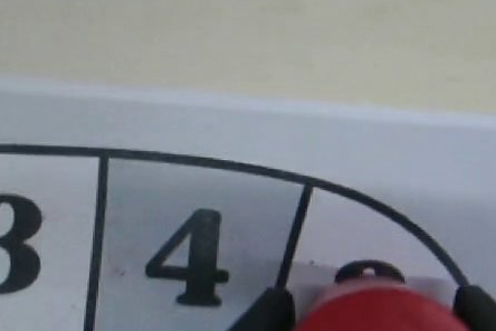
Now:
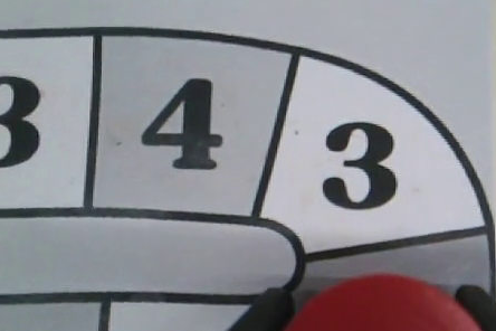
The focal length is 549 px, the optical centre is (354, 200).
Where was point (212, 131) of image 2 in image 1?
[219, 266]
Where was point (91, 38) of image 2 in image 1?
[97, 159]
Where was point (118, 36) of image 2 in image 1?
[126, 159]
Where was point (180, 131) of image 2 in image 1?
[185, 264]
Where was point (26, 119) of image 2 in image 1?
[27, 242]
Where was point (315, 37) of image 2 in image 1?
[330, 168]
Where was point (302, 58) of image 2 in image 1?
[314, 190]
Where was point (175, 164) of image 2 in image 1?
[179, 300]
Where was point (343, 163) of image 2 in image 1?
hidden
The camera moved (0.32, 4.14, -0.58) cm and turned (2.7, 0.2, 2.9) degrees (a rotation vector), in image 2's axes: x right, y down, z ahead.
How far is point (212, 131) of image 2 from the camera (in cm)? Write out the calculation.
Match in image 1: (219, 266)
Lens distortion: small
Corrected for the turn = (219, 266) rotated by (-2.7, -0.2, -2.9) degrees = (220, 299)
Parallax in y = 299 - 131 = 168 px
Pixels from centre = 299 - 200 = 99 px
Depth = (focal length * move down - pixels from centre * move ahead) / parallax = (549 * 4.14 - 99 * (-0.58)) / 168 = (2272.86 - (-57.42)) / 168 = 2330.28 / 168 = 13.9 cm
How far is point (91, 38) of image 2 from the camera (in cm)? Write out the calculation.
Match in image 1: (97, 159)
Lens distortion: small
Corrected for the turn = (97, 159) rotated by (-2.7, -0.2, -2.9) degrees = (94, 198)
Parallax in y = 198 - 38 = 160 px
Pixels from centre = 198 - 200 = -2 px
Depth = (focal length * move down - pixels from centre * move ahead) / parallax = (549 * 4.14 - (-2) * (-0.58)) / 160 = (2272.86 - 1.16) / 160 = 2271.7 / 160 = 14.2 cm
